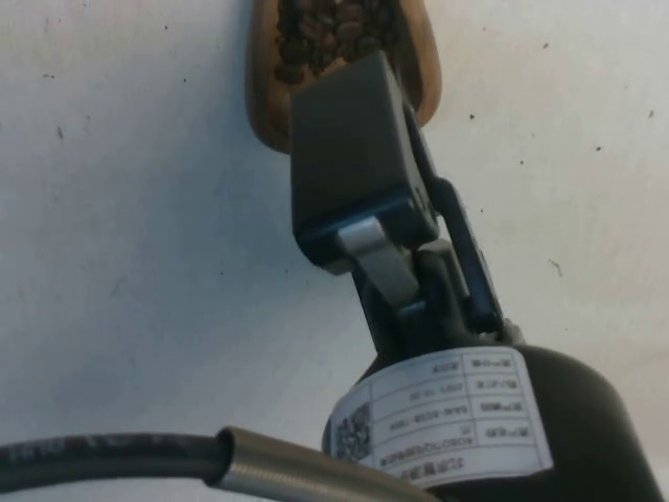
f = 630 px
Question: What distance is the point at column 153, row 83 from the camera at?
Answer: Approximately 25.4 centimetres.

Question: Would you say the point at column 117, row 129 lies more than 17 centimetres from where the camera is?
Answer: Yes

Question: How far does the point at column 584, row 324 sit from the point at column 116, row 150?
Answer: Just about 28.0 centimetres.

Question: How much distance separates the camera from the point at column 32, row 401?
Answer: Looks like 35.9 centimetres.

